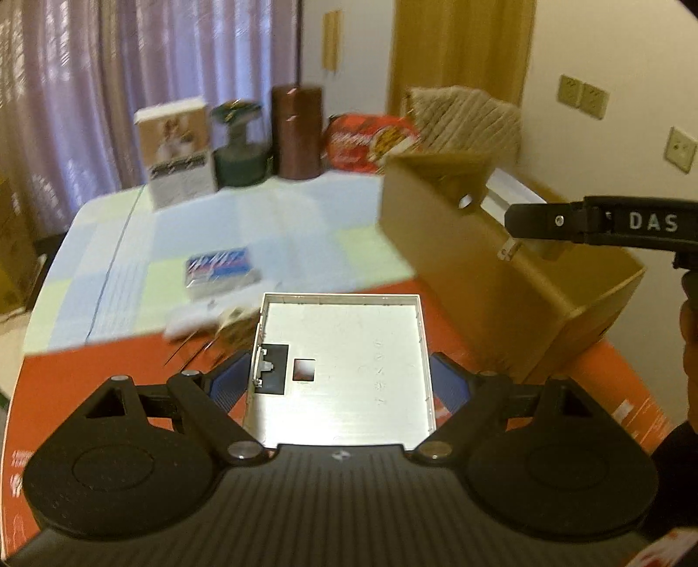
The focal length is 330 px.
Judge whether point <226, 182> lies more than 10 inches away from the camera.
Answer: yes
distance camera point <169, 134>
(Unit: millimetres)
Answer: 470 millimetres
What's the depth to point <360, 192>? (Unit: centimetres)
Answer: 61.4 centimetres
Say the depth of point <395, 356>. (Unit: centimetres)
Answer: 15.2 centimetres
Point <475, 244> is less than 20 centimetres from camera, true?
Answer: no
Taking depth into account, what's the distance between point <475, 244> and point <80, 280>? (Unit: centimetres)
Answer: 54.3 centimetres
